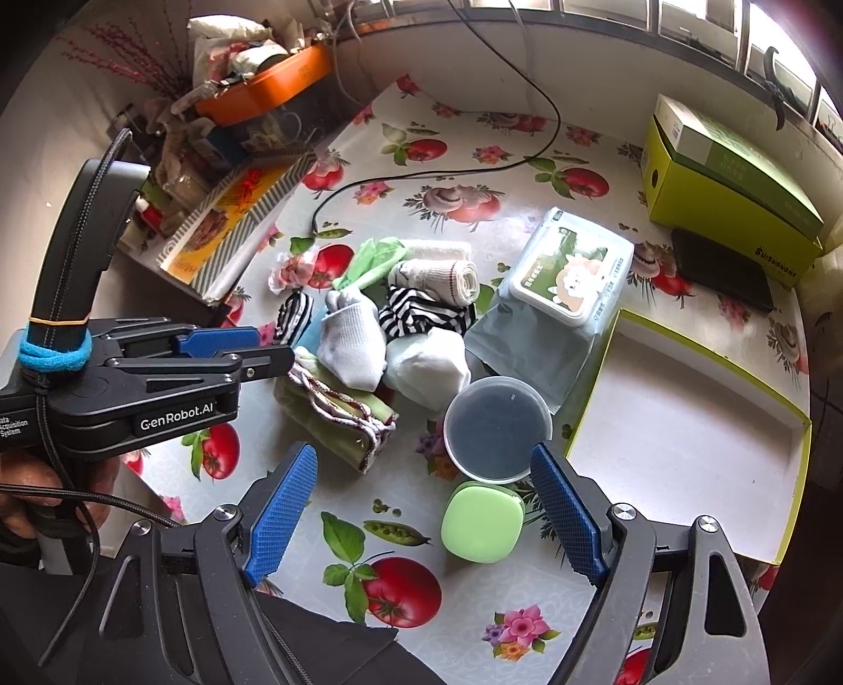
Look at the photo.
- Can you estimate how wide the grey-white sock at <351, 343> actually is? (in mm) Return JSON.
- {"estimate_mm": 57}
- How far are the white sock at <427, 367> and the folded green-and-white towel at <337, 414> from each other? (in mm) Return JSON.
- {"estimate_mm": 79}
- Is it the green case or the rolled cream sock at <448, 277> that's farther from the camera? Return JSON.
- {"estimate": "rolled cream sock"}
- How long do you think the rolled cream sock at <448, 277> is? (in mm) Return JSON.
- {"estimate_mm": 84}
